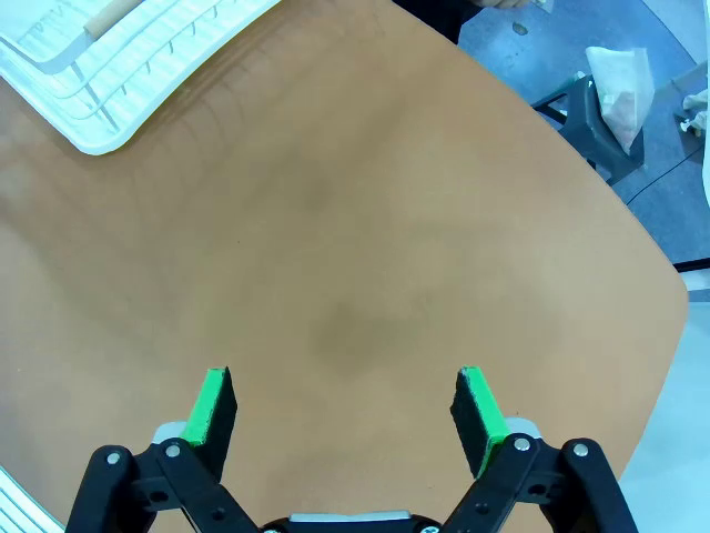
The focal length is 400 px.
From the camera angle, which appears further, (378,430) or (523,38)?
(523,38)

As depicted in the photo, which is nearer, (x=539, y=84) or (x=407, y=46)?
(x=407, y=46)

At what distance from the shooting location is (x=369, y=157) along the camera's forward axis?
0.319 meters

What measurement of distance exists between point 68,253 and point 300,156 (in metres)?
0.208

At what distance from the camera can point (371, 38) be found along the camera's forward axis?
334 mm

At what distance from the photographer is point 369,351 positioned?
30.2 cm

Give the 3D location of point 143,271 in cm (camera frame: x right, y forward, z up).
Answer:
(-16.2, 28.1, 0.2)

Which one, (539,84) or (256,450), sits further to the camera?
(539,84)

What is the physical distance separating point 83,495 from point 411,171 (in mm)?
308

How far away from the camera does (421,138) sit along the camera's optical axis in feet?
1.078

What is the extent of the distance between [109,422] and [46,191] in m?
0.201

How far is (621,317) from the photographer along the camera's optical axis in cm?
34.9

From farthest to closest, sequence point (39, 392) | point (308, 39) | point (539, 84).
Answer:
point (539, 84) > point (308, 39) > point (39, 392)

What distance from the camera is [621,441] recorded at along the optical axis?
1.088 feet

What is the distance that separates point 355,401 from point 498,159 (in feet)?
0.792

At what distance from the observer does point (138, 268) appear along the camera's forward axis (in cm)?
28.0

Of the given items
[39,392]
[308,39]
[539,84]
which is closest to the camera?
[39,392]

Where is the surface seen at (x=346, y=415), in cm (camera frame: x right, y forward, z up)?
(-0.7, 29.4, -10.8)

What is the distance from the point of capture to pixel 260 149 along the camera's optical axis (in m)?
0.306

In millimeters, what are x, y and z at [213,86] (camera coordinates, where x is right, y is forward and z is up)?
(-122, 306, 160)

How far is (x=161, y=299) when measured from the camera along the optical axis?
28.1 cm

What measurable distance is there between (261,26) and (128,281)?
25.5cm

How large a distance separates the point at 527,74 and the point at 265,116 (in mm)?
1389
